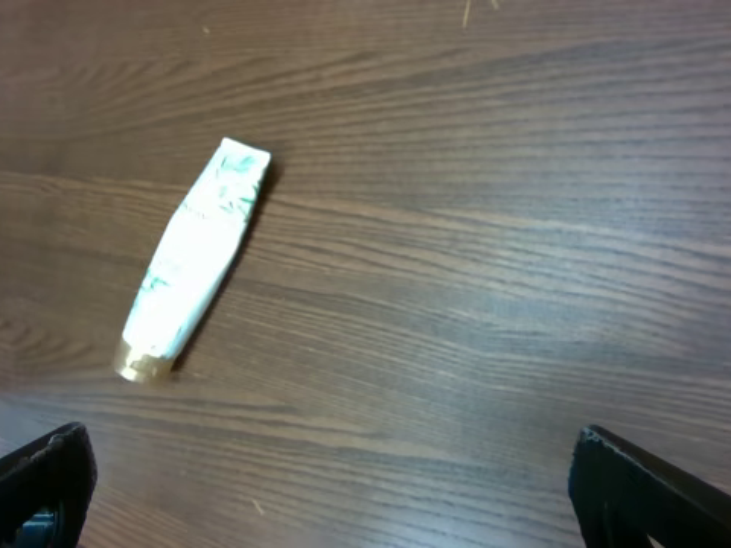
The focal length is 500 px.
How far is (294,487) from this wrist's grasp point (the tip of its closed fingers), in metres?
0.313

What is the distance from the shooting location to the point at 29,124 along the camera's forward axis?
0.527 metres

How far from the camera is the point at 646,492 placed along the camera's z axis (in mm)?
76

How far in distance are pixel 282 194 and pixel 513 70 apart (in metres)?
0.195

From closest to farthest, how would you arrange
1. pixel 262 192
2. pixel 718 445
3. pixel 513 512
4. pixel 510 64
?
pixel 718 445 → pixel 513 512 → pixel 510 64 → pixel 262 192

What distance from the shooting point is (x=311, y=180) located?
395 millimetres

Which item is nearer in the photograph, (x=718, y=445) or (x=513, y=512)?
(x=718, y=445)

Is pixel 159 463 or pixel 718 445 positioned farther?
pixel 159 463

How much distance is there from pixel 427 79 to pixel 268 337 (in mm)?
232

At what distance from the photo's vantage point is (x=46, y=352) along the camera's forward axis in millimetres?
484

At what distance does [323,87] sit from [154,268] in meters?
0.202

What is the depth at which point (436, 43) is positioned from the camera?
36.9 cm

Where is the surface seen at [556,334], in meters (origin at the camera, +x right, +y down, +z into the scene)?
(0.121, 0.038, 0.323)

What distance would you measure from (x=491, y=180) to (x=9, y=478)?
325 millimetres

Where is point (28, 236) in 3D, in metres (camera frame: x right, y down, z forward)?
(-0.369, -0.041, 0.510)

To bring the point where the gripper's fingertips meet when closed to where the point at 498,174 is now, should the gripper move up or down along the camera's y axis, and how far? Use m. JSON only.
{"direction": "up", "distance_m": 0.103}

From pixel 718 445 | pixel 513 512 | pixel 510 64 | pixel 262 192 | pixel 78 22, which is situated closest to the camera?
pixel 718 445

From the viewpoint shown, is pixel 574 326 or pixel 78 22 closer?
pixel 574 326

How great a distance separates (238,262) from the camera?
0.412m

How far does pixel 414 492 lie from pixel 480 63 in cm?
30.5

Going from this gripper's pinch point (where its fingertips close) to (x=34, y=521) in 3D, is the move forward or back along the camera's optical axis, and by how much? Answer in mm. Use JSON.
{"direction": "back", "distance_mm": 19}

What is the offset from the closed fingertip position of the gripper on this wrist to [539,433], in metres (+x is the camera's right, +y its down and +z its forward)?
(0.117, 0.066, 0.226)

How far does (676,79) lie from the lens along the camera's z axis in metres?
0.313

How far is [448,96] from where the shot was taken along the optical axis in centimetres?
36.2

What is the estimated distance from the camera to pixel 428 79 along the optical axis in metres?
0.369

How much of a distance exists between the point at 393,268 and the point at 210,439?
0.211 m

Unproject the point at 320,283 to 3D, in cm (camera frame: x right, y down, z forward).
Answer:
(-3.6, 0.8, 38.4)
